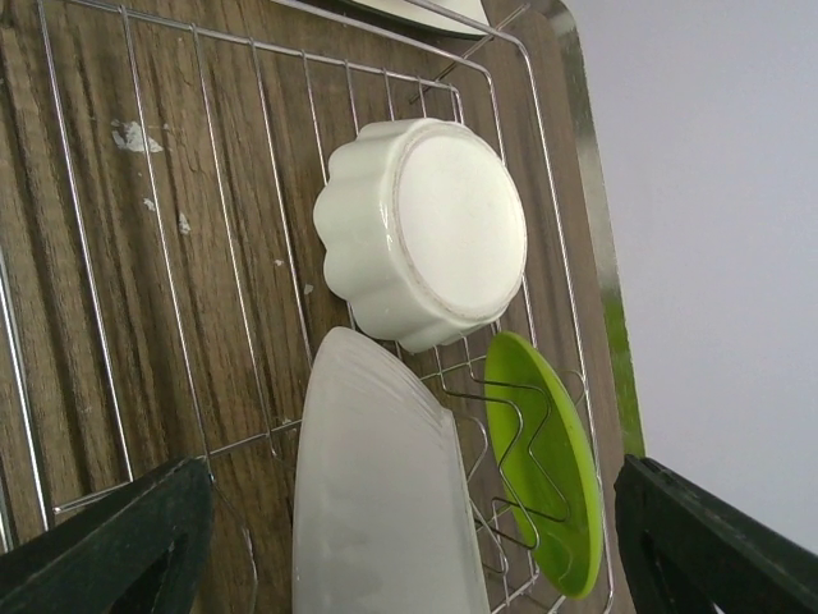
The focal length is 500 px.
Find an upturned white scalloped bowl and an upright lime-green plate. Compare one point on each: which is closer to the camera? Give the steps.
Upturned white scalloped bowl: pixel (428, 230), depth: about 25.7 cm
Upright lime-green plate: pixel (550, 475), depth: about 28.4 cm
Compare the depths: 25.7 < 28.4
Answer: upturned white scalloped bowl
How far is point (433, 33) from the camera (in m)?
0.38
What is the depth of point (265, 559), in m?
0.25
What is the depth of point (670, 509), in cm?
7.5
